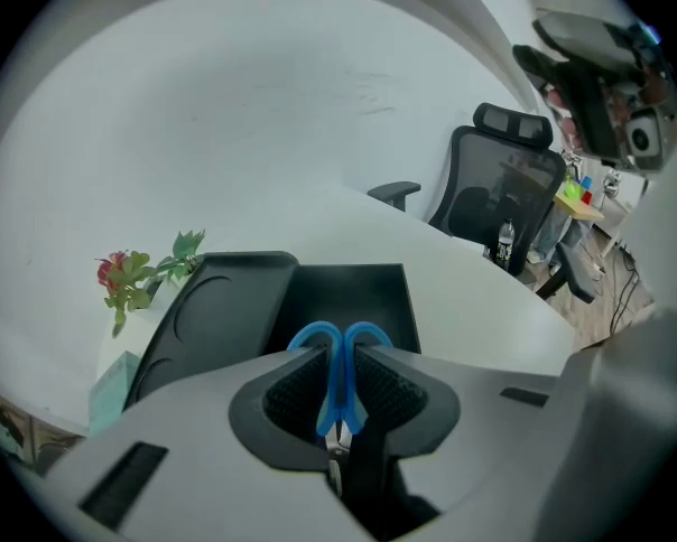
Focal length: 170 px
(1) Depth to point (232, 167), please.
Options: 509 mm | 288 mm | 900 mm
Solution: 288 mm
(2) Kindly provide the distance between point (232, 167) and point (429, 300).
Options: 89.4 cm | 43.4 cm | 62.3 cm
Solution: 43.4 cm
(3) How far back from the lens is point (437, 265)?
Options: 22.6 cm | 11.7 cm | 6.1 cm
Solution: 22.6 cm
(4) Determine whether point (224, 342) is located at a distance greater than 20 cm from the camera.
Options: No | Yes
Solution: No
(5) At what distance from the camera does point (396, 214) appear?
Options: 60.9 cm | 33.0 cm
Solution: 33.0 cm
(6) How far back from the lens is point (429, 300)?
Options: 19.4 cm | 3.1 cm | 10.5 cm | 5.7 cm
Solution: 19.4 cm
